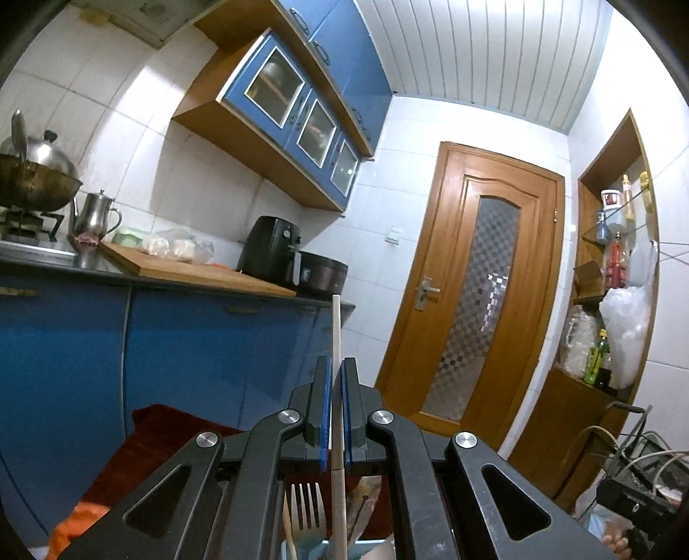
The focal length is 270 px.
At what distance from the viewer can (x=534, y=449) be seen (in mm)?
824

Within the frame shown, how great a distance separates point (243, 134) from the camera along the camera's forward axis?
0.814 m

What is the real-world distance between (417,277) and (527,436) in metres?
1.074

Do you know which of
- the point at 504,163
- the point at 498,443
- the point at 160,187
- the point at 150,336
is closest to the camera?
the point at 150,336

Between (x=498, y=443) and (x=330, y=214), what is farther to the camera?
(x=330, y=214)

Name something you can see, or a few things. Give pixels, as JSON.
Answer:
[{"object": "pale wooden chopstick", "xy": [336, 340]}]

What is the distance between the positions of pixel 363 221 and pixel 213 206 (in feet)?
2.880

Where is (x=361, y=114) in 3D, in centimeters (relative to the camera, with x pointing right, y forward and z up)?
(12.7, 123.9, 100.9)

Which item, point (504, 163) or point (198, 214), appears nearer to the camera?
point (198, 214)

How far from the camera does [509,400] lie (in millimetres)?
1170

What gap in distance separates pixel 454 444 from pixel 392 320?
4.696 feet

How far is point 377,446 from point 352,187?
1.690 m

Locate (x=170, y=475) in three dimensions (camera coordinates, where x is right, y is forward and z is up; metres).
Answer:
(-0.045, 0.047, -0.048)

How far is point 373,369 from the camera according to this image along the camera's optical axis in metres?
1.482

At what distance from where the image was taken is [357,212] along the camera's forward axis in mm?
1586

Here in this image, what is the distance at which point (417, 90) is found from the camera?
4.667ft

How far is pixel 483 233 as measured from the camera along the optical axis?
130.4 centimetres

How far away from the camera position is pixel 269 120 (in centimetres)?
80.4
